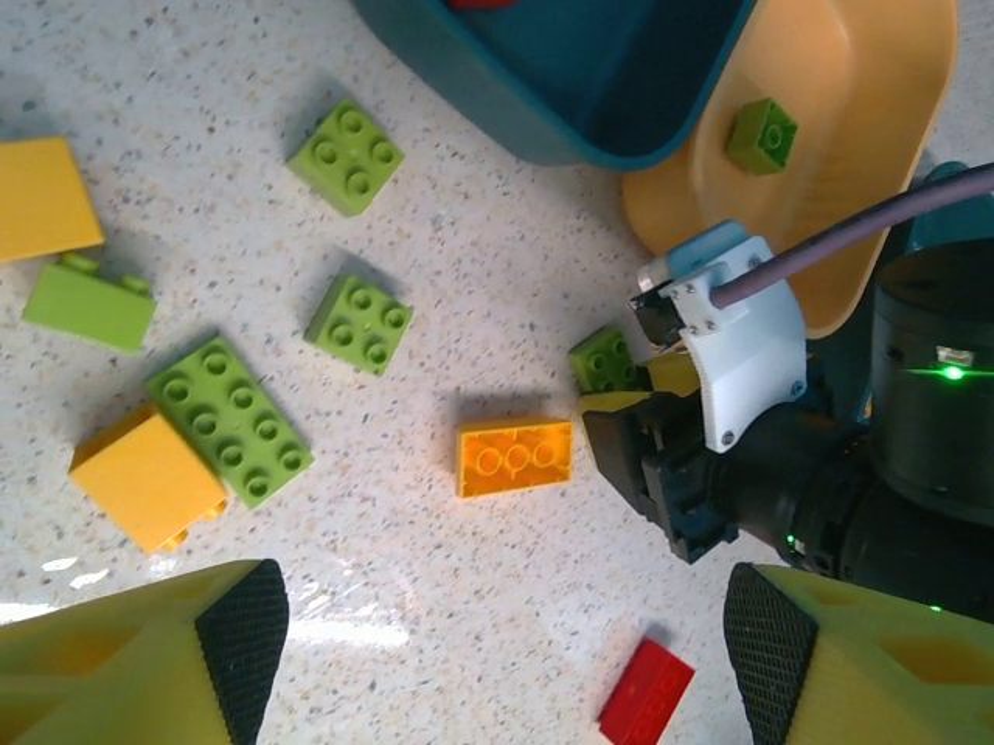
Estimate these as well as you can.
Q: Moving the yellow brick at 47,213 and the red lego at 640,706 only sideways so that one eclipses the other as seen from the camera, which gets eclipsed, the yellow brick at 47,213 or the red lego at 640,706?
A: The red lego
Q: Does `assert z(the yellow brick at 47,213) <= z(the red lego at 640,706)` pass, with z the distance along the camera's optical axis?
A: Yes
Q: Suppose the small light green brick at 361,325 got nudged directly toward the red lego at 640,706. Would it move to the left or right in the image?
A: Right
Q: To push the yellow brick at 47,213 aside, should the gripper travel along the left or right part of the frame?
A: Left
Q: If the gripper ignored the item closer to the image's bottom edge, which of the red lego at 640,706 or the yellow brick at 47,213 would it pick?
A: The yellow brick
Q: Tapping the yellow brick at 47,213 on its right side as the camera sees it: will that move the yellow brick at 47,213 away from the small light green brick at 361,325?
A: Yes
